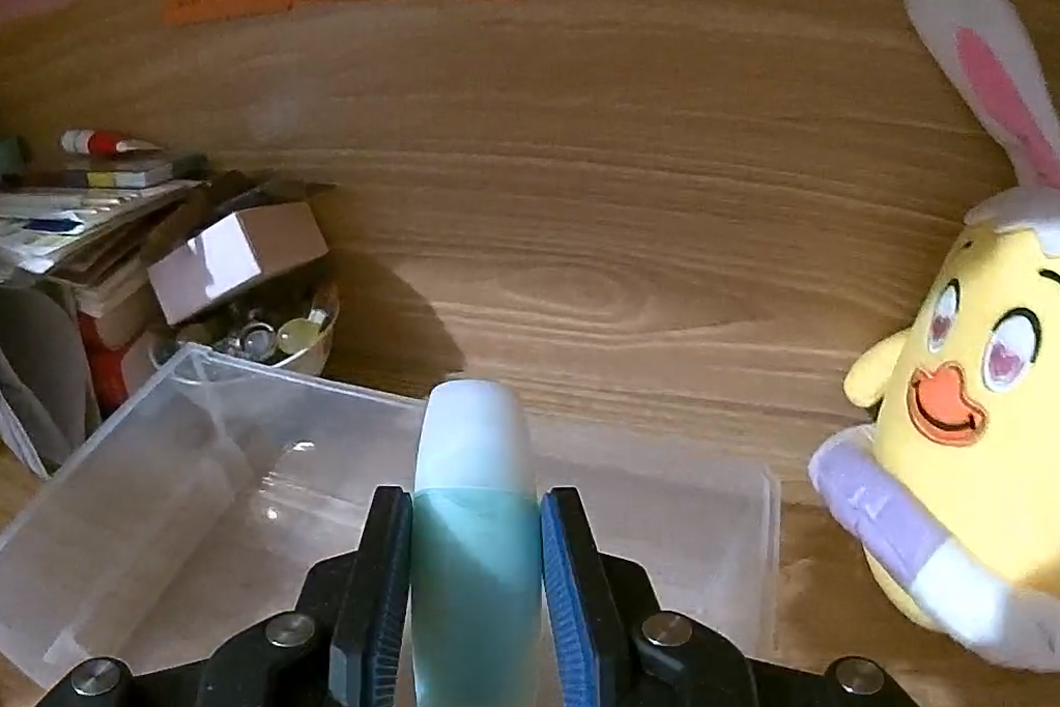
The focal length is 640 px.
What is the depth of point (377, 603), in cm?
8.4
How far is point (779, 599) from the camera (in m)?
0.239
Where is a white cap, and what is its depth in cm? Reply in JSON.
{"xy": [471, 442], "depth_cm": 12.5}
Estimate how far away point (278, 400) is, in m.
0.271
